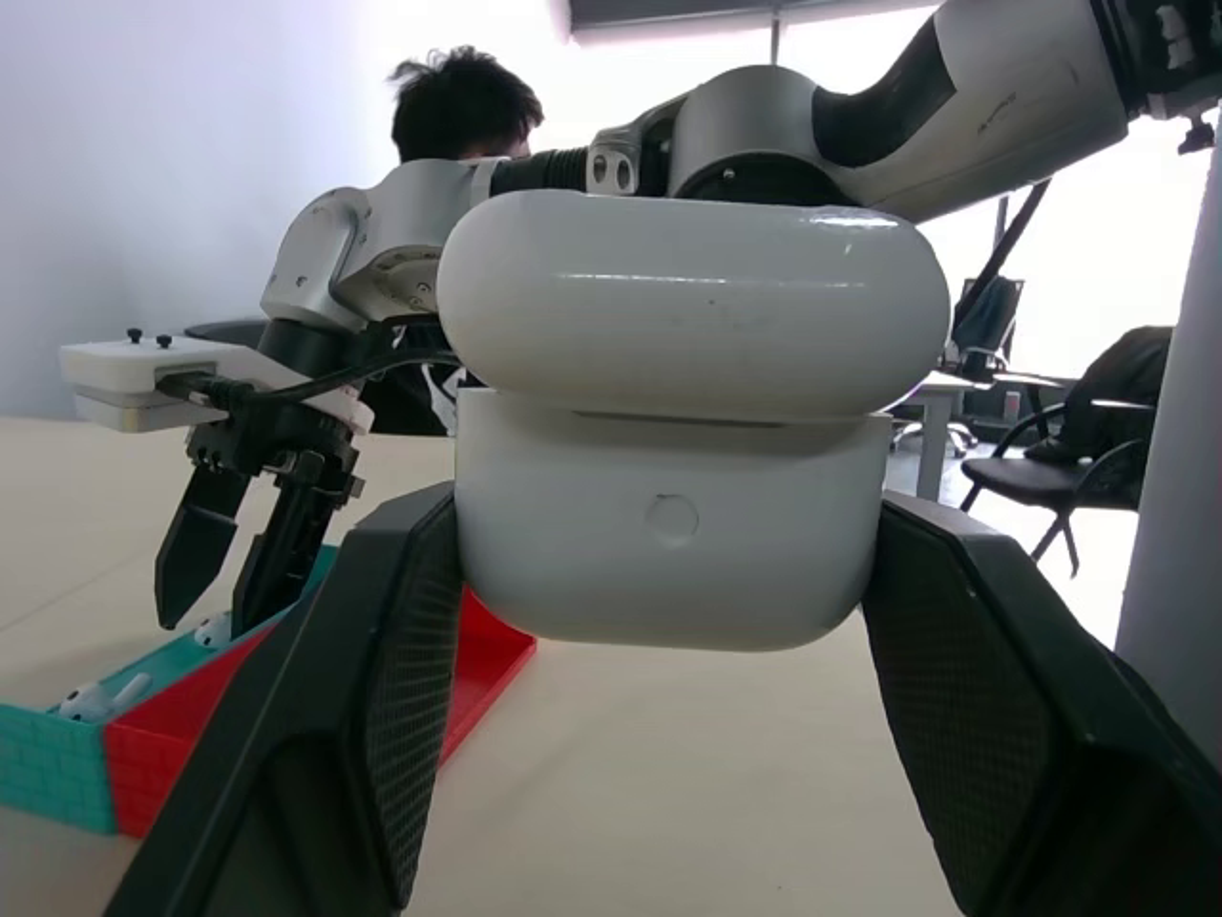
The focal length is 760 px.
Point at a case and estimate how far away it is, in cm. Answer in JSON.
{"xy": [699, 440], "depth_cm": 8.4}
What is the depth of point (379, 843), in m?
0.064
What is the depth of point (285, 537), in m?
0.330
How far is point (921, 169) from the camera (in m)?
0.273
